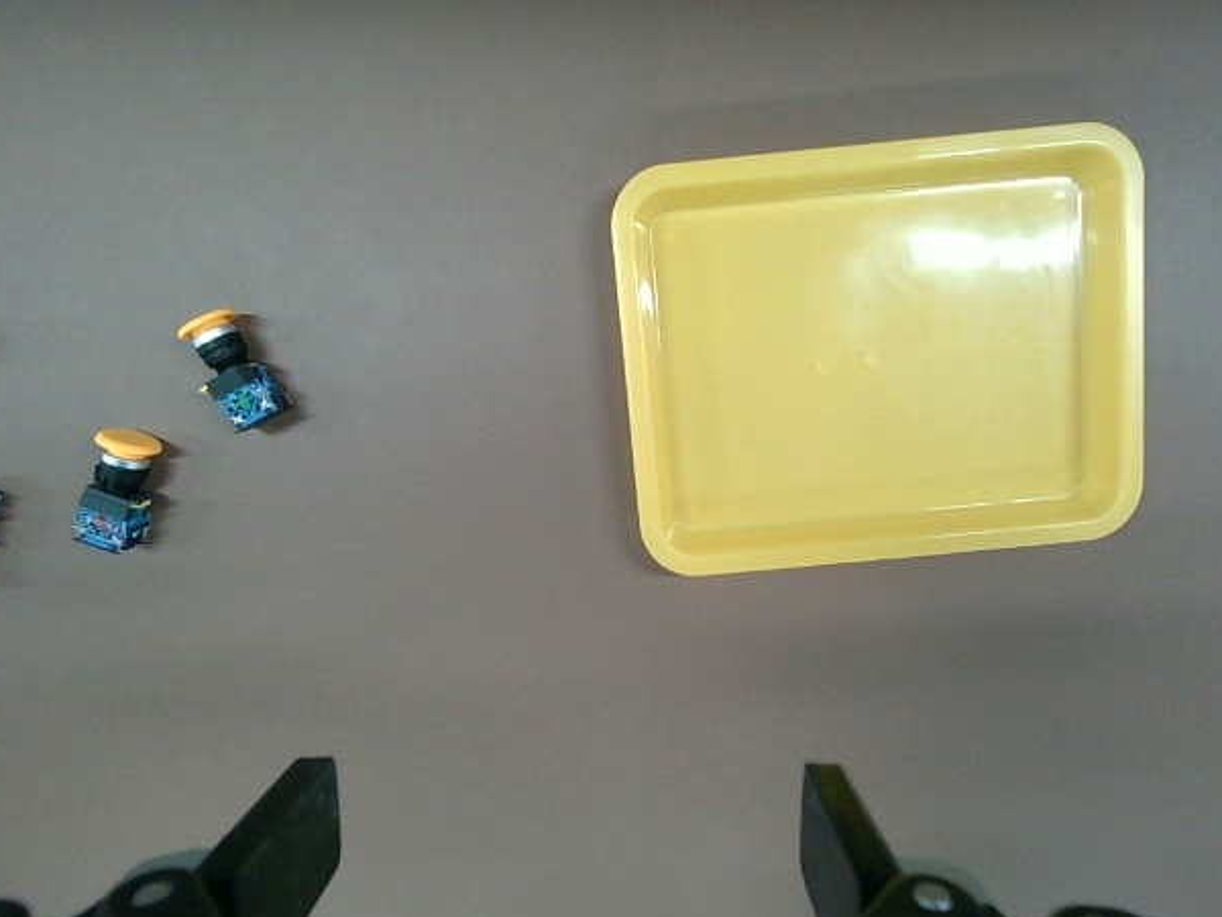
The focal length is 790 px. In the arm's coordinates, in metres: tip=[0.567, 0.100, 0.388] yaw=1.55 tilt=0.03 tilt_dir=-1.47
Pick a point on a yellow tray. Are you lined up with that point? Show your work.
Yellow tray: pixel (880, 337)
Where the gripper would land: (627, 510)
Gap right in the image ≈ 0.174 m
Gap up in the image ≈ 0.118 m
Image right, in the arm's axes = (cos(yaw), sin(yaw)) = (cos(1.55), sin(1.55)) = (0.021, 1.000)
Image up, in the arm's axes = (-sin(yaw), cos(yaw)) = (-1.000, 0.021)
Move = gap right × image right + gap up × image up = 0.174 × (0.021, 1.000) + 0.118 × (-1.000, 0.021) = (-0.114, 0.176) m
Target = tip + move = (0.567, 0.100) + (-0.114, 0.176) = (0.453, 0.276) m
Distance to move = √((-0.114)² + 0.176²) = 0.210 m
Lined up (within 0.02 m)? 0.210 ≥ 0.02, so no
